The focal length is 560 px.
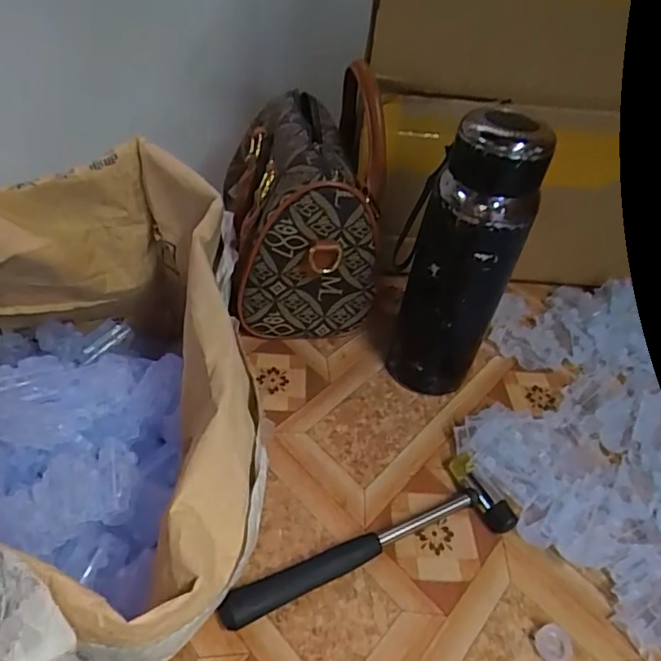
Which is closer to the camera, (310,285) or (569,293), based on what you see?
(310,285)

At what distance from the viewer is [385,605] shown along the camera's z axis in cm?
34.9

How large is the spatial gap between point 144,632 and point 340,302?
30.7 cm

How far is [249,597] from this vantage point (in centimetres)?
33.1

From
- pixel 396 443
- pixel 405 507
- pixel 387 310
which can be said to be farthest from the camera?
pixel 387 310

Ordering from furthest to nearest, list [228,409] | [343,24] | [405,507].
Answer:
1. [343,24]
2. [405,507]
3. [228,409]

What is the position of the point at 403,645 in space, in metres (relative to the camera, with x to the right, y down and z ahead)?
(0.044, 0.188, 0.332)

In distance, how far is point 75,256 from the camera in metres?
0.626

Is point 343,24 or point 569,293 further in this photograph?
point 343,24

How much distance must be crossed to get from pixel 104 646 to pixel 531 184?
0.359 meters

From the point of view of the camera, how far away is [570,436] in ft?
1.538

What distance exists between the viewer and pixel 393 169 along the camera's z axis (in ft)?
1.854

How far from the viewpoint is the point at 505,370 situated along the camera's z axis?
527 mm

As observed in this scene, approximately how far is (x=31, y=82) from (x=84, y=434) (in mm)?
844

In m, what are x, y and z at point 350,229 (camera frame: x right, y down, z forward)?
(0.016, -0.082, 0.453)

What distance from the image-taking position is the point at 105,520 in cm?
45.4

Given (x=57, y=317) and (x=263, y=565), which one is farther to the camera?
(x=57, y=317)

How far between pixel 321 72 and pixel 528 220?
841 mm

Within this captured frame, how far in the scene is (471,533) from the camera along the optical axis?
0.394 meters

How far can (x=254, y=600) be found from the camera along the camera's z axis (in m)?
0.330

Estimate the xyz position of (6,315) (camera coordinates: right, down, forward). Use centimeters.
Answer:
(-37.1, -1.7, 63.8)

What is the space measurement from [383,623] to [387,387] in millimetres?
200

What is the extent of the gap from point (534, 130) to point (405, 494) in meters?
0.267
